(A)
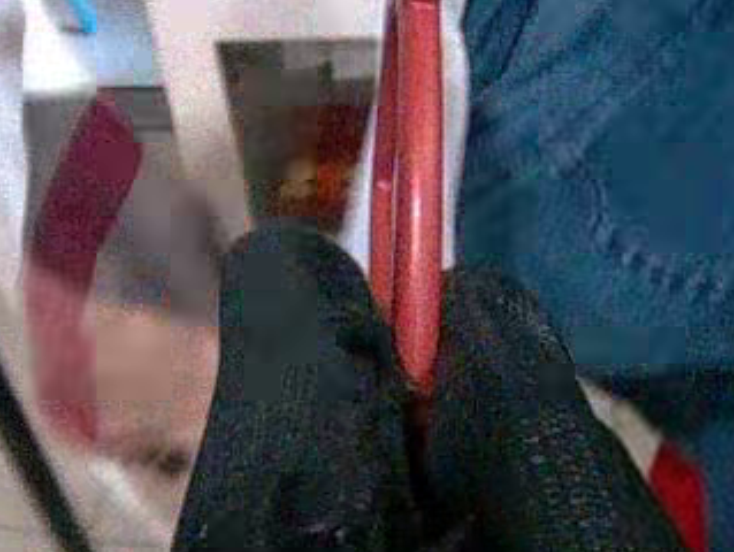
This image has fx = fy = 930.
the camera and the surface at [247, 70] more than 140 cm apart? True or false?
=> False.
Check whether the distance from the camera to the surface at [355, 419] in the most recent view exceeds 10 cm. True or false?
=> False.
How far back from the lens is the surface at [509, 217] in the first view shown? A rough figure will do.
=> Depth: 30 cm.
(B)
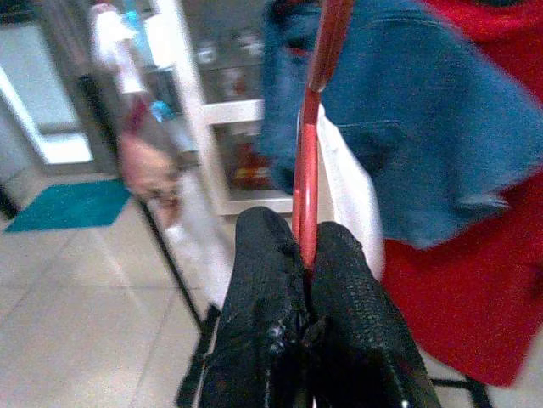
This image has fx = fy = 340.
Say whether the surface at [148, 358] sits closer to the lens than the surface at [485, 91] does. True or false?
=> False.
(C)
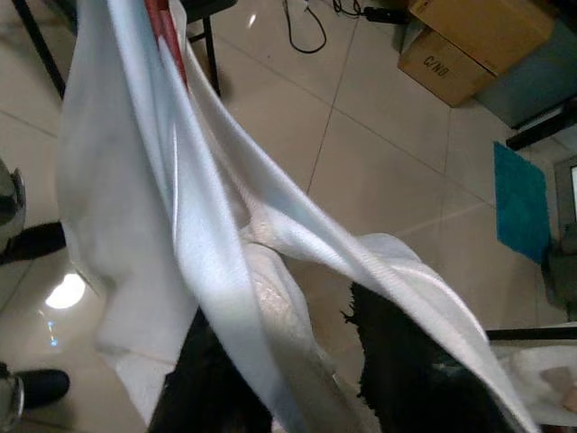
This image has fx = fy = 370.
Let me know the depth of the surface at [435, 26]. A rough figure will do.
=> The surface at [435, 26] sits about 117 cm away.
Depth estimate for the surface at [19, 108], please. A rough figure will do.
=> I'd estimate 85 cm.
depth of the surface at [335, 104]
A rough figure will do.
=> 115 cm.
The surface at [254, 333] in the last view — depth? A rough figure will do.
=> The surface at [254, 333] in the last view sits about 6 cm away.
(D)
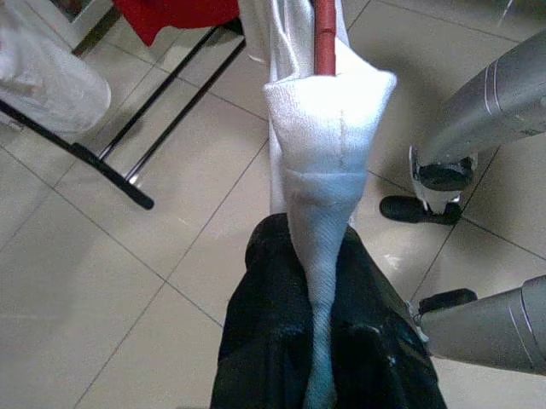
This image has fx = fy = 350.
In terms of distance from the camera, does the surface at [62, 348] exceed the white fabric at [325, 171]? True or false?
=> True.
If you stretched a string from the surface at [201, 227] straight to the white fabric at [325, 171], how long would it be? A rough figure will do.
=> Looks like 92 cm.
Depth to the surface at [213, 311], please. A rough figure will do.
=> Estimated at 88 cm.
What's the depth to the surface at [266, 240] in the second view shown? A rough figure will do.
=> 8 cm or so.
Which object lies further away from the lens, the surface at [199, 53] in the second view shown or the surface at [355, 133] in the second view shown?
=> Farther: the surface at [199, 53] in the second view shown
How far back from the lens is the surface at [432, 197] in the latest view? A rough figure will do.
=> Approximately 67 cm.
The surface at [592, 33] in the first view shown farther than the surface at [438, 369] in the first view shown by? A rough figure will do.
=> 20 cm.
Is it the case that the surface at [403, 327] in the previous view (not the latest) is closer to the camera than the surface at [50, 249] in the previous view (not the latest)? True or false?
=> True.
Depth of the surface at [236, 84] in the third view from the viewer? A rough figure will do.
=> The depth is 103 cm.
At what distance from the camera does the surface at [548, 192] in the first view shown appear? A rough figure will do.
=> Depth: 29 cm.
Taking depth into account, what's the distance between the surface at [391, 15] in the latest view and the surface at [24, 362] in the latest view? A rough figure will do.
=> Straight line: 145 cm.
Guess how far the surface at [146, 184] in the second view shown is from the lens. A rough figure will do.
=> Approximately 38 cm.
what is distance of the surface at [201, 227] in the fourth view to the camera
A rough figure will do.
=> About 96 cm.
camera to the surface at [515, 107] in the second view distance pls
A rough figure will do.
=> Its depth is about 30 cm.
